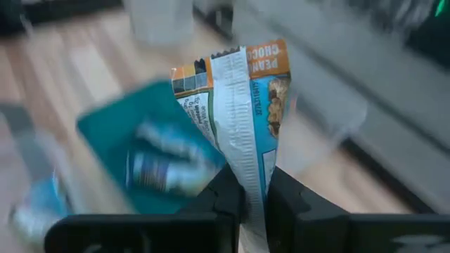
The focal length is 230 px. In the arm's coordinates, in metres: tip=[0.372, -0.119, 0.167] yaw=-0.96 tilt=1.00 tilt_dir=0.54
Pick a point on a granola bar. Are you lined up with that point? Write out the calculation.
Granola bar: pixel (239, 105)
Spot straight below the gripper: (248, 167)
Gap right in the image ≈ -0.010 m
Gap up in the image ≈ 0.001 m
Image right, in the arm's axes = (cos(yaw), sin(yaw)) = (cos(-0.96), sin(-0.96)) = (0.574, -0.819)
Image up, in the arm's axes = (-sin(yaw), cos(yaw)) = (0.819, 0.574)
Move = gap right × image right + gap up × image up = -0.010 × (0.574, -0.819) + 0.001 × (0.819, 0.574) = (-0.005, 0.009) m
Target = tip + move = (0.372, -0.119) + (-0.005, 0.009) = (0.367, -0.110) m
Distance to move = √((-0.005)² + 0.009²) = 0.010 m
Lined up (within 0.02 m)? 0.010 < 0.02, so yes
